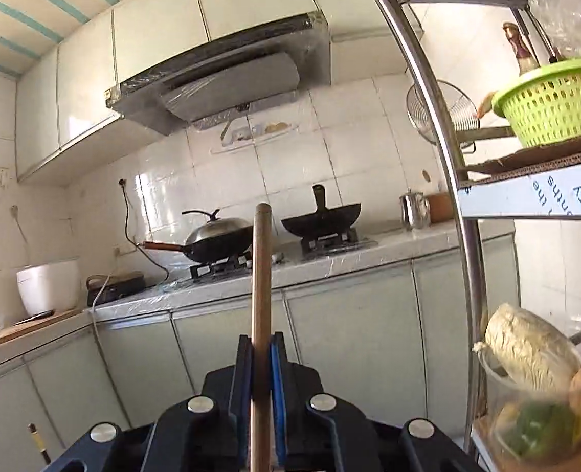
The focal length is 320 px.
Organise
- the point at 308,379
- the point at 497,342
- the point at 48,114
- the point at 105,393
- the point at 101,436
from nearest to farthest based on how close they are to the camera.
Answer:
the point at 101,436
the point at 308,379
the point at 497,342
the point at 105,393
the point at 48,114

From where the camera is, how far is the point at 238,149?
1.51 metres

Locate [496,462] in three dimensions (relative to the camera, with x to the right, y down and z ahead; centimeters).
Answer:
(31.4, 31.4, 29.3)

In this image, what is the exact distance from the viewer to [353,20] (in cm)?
102.1

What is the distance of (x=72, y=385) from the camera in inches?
32.19

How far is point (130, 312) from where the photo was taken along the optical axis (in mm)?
992

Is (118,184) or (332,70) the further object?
(118,184)

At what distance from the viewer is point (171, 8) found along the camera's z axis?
1.10 m

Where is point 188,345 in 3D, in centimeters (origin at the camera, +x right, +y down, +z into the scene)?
(-34.0, 36.9, 97.7)

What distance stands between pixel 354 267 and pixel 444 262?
0.28 m

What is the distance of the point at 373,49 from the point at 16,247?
6.366 ft

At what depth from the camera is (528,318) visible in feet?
1.16

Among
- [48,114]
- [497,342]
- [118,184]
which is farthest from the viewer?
[118,184]

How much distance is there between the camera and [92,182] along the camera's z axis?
1614 millimetres

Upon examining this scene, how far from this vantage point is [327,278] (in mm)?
916

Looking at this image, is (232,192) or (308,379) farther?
(232,192)

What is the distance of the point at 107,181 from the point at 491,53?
1.90 m

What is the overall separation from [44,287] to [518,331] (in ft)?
4.93

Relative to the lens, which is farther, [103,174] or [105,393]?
[103,174]

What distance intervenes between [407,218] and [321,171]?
1.574 ft

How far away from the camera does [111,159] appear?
60.88 inches

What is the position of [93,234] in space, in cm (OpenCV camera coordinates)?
(-116.7, -3.1, 162.1)

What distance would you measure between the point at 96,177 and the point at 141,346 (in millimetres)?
1162
